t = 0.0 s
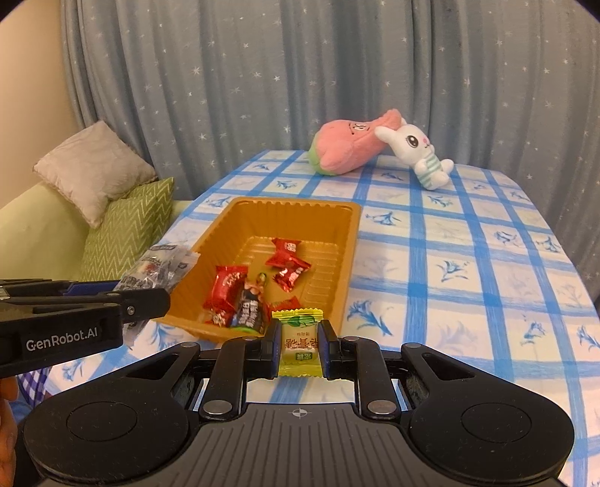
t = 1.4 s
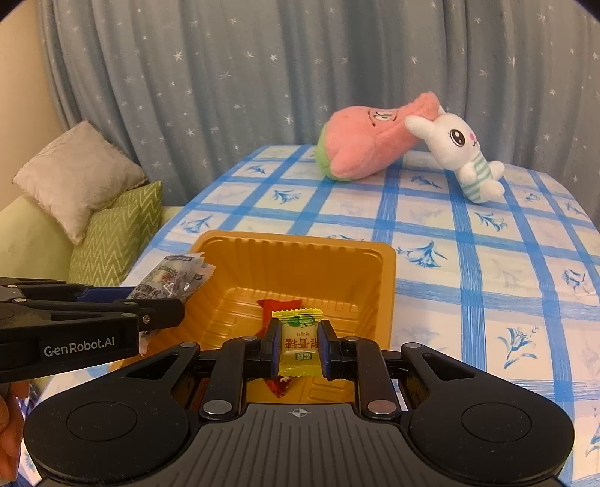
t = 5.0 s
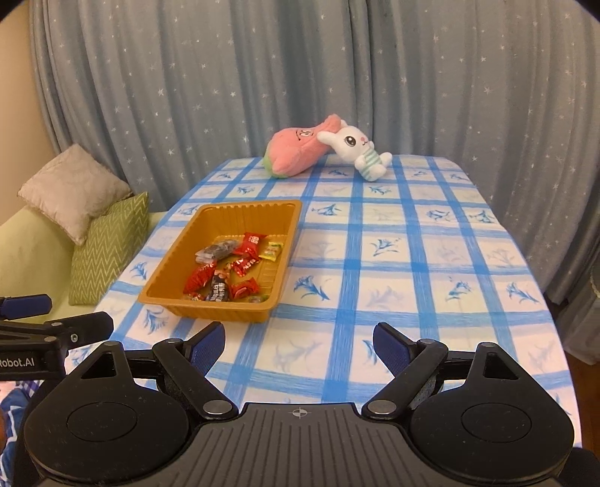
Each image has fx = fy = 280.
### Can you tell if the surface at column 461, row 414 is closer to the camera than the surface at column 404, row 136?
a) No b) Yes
b

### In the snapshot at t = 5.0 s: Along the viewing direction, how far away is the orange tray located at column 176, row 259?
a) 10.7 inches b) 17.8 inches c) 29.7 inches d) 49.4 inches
b

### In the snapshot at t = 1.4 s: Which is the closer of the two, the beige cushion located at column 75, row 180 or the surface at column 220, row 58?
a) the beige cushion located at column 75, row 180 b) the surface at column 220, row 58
b

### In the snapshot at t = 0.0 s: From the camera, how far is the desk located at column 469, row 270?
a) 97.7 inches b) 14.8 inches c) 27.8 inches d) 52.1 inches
b

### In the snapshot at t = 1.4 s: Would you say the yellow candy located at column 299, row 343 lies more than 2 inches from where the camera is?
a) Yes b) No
a

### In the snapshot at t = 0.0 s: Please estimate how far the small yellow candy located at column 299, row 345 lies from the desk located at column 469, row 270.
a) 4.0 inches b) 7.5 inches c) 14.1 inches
c

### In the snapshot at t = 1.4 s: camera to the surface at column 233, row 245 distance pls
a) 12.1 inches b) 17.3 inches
a

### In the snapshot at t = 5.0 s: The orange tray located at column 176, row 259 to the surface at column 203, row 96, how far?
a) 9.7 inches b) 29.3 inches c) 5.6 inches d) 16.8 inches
b

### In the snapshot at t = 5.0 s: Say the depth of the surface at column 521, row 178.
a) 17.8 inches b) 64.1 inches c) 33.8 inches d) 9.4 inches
c

